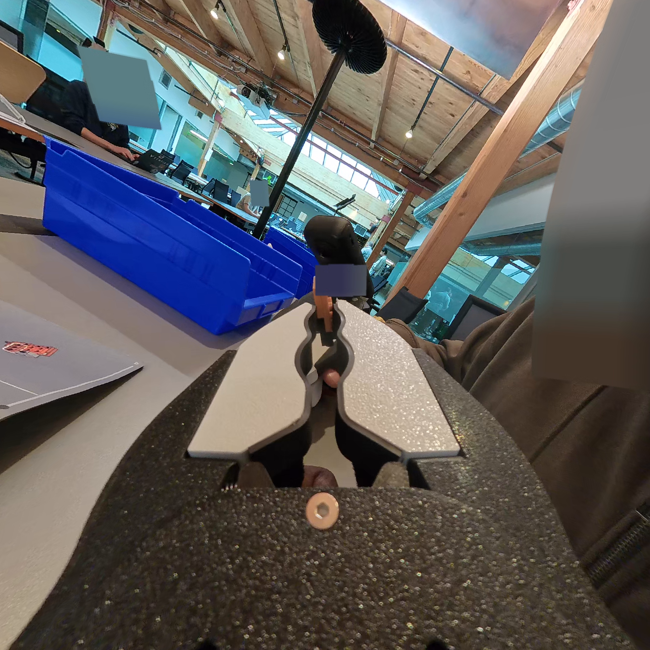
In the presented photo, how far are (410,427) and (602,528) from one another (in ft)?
0.809

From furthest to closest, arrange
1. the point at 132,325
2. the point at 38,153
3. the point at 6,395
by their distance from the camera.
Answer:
the point at 38,153 > the point at 132,325 > the point at 6,395

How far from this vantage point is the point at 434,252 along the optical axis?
1728 millimetres

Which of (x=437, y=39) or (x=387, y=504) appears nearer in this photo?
(x=387, y=504)

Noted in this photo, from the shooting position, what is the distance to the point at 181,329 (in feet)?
0.995

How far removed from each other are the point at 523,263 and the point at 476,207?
3.690m

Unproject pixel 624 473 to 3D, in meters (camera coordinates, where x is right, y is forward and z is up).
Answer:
(0.218, 0.199, -0.108)

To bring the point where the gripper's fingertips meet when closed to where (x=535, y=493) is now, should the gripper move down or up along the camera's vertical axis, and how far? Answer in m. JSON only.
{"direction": "down", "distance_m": 0.044}

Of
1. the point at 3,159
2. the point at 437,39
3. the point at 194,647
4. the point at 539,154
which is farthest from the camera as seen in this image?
the point at 539,154

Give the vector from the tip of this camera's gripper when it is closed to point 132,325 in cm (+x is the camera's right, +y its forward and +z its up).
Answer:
(-18.5, 12.0, -1.0)

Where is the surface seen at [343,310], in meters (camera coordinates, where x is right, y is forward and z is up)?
(0.008, 0.119, 0.006)

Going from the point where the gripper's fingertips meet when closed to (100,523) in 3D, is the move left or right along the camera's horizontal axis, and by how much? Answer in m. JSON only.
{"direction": "left", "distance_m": 0.042}

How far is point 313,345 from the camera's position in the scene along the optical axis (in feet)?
0.800

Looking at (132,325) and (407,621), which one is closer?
(407,621)

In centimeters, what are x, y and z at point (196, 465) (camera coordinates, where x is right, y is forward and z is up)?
(-2.9, 6.1, -3.2)

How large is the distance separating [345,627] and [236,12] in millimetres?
5884

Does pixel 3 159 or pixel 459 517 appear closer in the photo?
pixel 459 517

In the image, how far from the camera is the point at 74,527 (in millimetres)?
119

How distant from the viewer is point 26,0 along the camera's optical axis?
431.8cm

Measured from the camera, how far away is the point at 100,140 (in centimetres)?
214.0

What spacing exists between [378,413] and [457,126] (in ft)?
15.817

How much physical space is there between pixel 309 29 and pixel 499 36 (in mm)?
2960

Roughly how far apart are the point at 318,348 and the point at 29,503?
18.2 cm

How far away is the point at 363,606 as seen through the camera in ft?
0.130

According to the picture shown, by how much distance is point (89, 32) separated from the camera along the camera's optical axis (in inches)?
187.17

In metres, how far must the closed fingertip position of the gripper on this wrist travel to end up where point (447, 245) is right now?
1.818

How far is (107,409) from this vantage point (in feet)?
0.574
